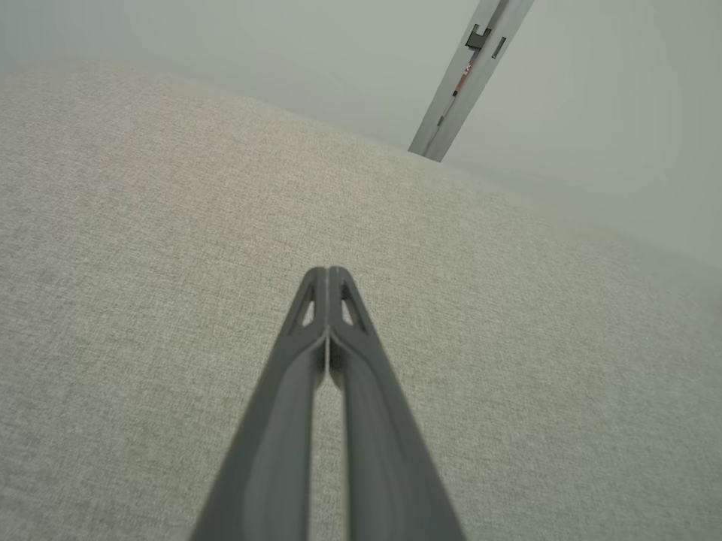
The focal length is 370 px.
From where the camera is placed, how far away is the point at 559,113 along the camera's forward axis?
0.720 metres

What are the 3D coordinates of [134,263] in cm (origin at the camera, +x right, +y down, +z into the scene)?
(-12.3, -0.4, 18.5)

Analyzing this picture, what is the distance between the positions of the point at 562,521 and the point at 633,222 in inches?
35.94

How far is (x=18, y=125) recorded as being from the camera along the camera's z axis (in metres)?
0.231

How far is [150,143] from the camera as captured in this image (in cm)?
26.4

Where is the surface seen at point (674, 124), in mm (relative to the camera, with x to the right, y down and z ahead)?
(612, -287, 745)

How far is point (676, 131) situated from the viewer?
0.753 m

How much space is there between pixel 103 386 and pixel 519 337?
24.4 centimetres

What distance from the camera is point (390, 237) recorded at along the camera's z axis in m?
0.285

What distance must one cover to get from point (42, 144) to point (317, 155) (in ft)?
0.715

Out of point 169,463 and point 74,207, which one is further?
point 74,207

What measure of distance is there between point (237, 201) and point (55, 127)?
0.504 ft

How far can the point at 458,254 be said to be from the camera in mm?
302

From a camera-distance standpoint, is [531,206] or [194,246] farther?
[531,206]

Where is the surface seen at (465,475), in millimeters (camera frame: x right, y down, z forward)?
(50, 99, 183)

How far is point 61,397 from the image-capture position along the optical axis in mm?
135

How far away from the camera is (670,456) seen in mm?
238

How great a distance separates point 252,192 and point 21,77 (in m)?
0.262

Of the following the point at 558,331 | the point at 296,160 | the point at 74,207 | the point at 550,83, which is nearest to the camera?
the point at 74,207

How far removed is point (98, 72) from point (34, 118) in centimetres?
12.4

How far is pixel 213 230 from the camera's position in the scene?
0.730 feet

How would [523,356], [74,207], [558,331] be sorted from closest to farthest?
[74,207] < [523,356] < [558,331]
